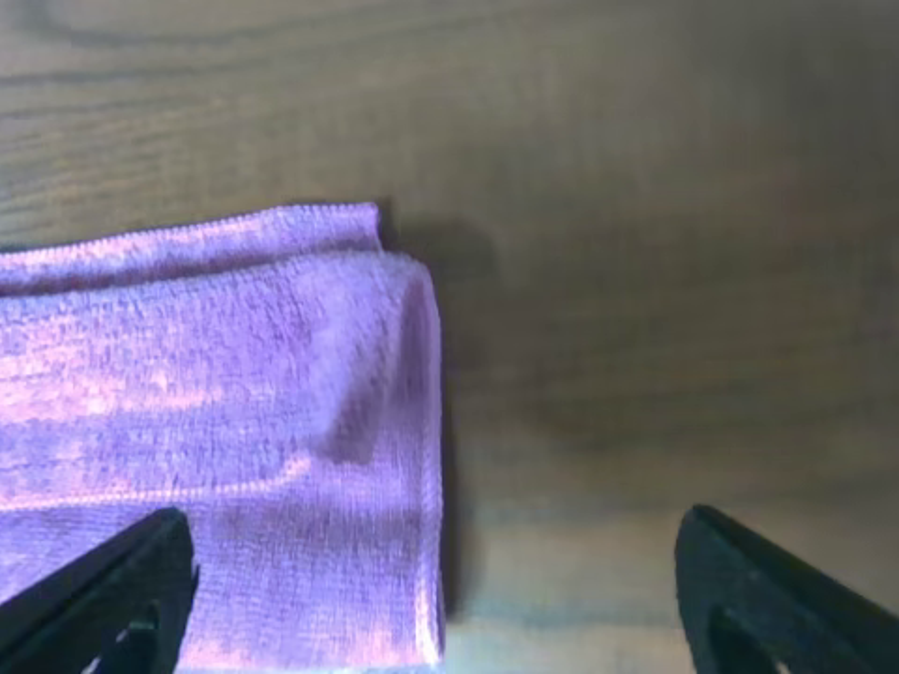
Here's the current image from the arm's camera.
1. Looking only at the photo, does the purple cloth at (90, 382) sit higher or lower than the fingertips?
The purple cloth at (90, 382) is higher in the photo.
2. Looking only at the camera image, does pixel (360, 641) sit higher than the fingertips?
No.
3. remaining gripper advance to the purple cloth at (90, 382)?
8.5 centimeters in the pointing direction.
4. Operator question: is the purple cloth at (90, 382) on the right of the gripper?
No
